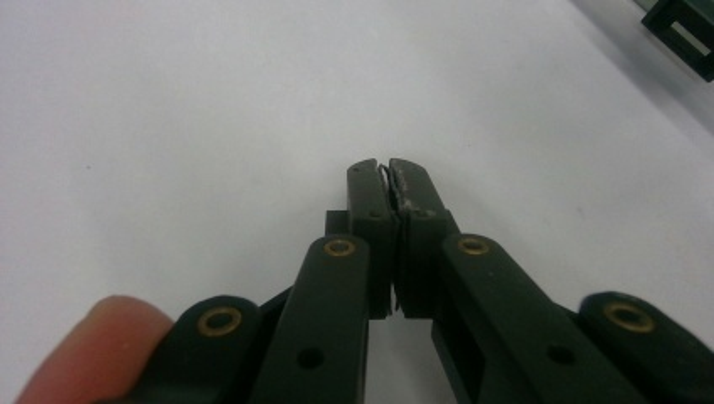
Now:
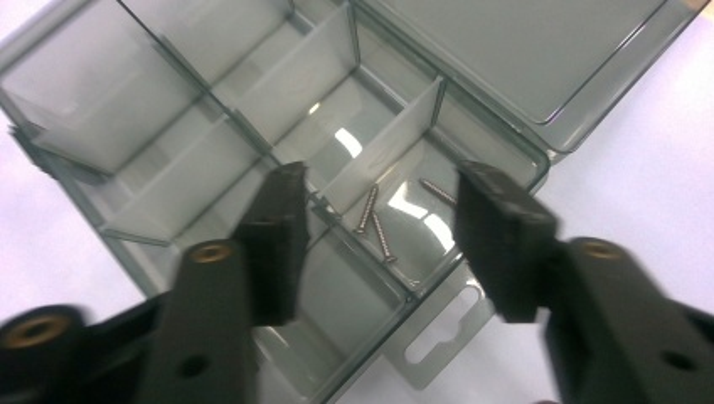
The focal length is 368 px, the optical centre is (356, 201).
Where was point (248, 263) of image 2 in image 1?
on the gripper
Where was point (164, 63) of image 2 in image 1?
out of view
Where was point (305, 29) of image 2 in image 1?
out of view
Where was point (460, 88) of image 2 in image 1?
out of view
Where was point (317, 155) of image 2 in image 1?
out of view
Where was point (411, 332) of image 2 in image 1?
out of view
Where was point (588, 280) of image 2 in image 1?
on the gripper
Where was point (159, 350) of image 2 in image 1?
on the gripper
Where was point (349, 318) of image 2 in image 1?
out of view
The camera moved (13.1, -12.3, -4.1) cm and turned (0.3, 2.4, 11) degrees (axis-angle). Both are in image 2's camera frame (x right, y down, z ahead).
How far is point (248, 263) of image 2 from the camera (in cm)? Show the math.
Match in image 1: it moves with the camera, so can't triangulate
Estimated depth ~ 7.5 cm
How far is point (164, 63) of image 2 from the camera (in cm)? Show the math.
Match in image 1: out of view, so can't triangulate
Estimated depth ~ 15.7 cm
